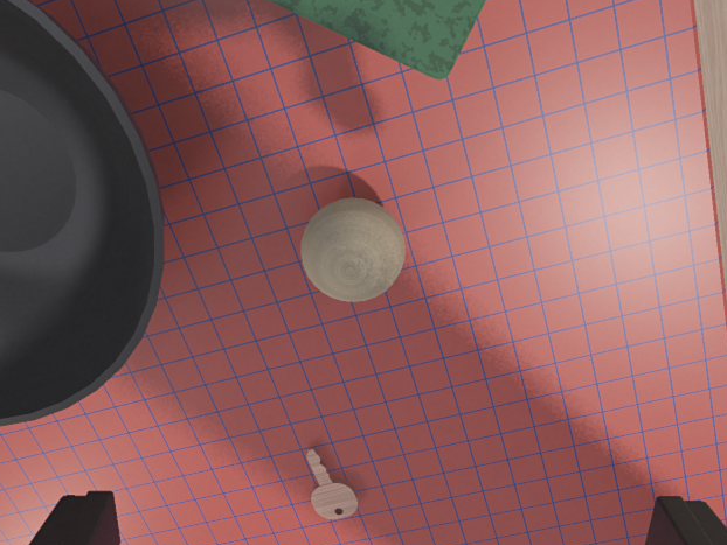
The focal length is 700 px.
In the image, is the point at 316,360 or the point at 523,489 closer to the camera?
the point at 316,360

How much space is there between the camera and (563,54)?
0.23 meters

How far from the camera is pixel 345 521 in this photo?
0.32 meters

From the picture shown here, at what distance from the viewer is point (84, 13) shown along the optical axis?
0.769 ft

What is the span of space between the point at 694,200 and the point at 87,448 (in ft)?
0.89

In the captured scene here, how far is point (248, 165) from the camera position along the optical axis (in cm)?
25.4

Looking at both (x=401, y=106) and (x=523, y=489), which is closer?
(x=401, y=106)

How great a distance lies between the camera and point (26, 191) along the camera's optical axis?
257mm

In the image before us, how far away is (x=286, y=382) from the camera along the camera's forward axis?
292 millimetres

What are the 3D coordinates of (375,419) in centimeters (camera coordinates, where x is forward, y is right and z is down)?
(29.8, 0.5, 6.3)

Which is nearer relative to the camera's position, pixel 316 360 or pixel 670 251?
pixel 670 251

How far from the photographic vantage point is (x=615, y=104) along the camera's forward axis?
9.51 inches

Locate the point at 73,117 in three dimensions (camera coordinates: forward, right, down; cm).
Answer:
(24.3, -10.2, -5.5)

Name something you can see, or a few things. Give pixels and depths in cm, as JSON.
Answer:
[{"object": "ball", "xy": [353, 250], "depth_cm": 22.8}, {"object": "bowl", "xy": [27, 210], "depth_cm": 26.0}, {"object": "key", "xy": [330, 490], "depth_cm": 31.0}]

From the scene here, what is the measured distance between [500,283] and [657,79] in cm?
8.9

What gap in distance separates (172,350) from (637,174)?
19.3 centimetres

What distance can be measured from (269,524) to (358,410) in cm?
7.8

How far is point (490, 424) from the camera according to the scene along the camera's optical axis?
11.69 inches
